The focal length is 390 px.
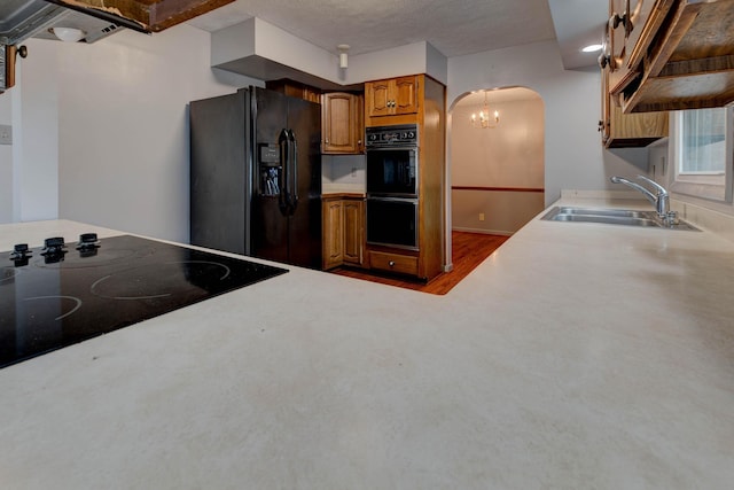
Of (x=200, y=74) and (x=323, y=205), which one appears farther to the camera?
(x=323, y=205)

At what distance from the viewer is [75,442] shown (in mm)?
333

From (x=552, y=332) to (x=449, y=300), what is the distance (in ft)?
0.64

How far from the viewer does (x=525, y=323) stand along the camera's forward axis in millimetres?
611

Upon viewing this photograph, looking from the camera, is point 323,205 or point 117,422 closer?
point 117,422

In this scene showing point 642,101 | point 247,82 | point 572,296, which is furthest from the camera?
point 247,82

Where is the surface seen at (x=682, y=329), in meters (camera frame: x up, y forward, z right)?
(-0.12, 0.58, 0.46)

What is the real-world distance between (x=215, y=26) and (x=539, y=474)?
3.67m

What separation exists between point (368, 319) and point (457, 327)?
140mm

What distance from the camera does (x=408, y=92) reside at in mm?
3631

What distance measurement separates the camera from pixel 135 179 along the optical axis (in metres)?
2.86

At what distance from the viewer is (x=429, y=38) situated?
3443 mm

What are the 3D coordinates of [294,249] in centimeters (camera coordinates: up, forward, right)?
(-4, 323, -60)

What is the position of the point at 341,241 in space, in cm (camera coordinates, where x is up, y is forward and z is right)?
(4, 425, -28)

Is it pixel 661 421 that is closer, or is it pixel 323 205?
pixel 661 421

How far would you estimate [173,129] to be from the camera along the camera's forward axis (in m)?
3.05

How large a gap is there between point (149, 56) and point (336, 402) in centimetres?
326

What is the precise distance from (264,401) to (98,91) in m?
3.01

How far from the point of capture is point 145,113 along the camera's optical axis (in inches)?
113

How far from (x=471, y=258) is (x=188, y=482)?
194 inches

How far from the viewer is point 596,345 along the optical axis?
0.53 meters

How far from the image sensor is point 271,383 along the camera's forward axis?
1.42 ft

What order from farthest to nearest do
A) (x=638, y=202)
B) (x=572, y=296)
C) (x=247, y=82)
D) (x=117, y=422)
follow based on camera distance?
(x=247, y=82) → (x=638, y=202) → (x=572, y=296) → (x=117, y=422)
